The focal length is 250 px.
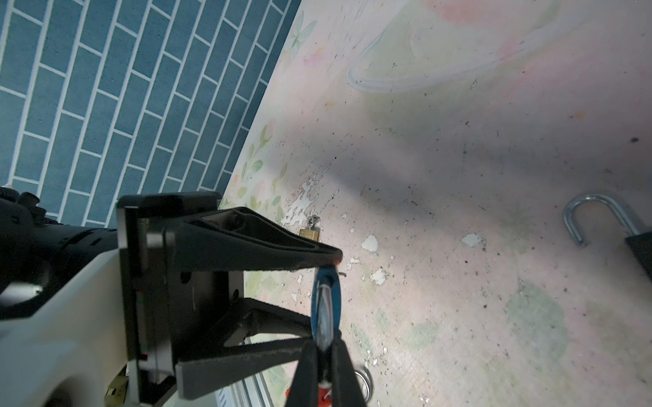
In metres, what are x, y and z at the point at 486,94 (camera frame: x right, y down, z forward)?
(0.143, -0.091, 0.227)

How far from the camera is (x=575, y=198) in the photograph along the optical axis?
167mm

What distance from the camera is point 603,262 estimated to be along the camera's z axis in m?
0.151

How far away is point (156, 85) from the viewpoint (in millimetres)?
553

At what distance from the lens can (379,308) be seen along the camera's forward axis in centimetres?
24.9

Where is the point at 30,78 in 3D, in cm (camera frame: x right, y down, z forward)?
(-54.0, -21.4, 45.3)

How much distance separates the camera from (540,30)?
210mm

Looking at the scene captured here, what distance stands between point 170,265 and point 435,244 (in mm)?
205

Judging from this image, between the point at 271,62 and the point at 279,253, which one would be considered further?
the point at 271,62

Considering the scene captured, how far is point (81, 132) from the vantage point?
0.515 m

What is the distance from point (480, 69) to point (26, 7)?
701 mm

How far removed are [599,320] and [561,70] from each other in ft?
0.540

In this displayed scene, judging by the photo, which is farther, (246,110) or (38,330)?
(246,110)

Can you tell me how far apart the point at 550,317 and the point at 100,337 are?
0.245 m

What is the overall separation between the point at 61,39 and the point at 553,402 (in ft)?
2.614

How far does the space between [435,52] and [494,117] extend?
10.8 centimetres

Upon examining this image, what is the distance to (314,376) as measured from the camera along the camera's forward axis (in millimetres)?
74

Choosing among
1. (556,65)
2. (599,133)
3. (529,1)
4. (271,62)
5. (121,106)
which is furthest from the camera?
(271,62)

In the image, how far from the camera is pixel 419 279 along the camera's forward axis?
0.747 feet

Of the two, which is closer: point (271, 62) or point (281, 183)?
point (281, 183)

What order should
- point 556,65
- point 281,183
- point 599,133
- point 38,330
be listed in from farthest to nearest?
point 281,183 > point 556,65 > point 599,133 > point 38,330

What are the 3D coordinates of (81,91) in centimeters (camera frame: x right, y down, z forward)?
(-48.7, -20.8, 49.4)

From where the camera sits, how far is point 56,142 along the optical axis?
50.1 cm
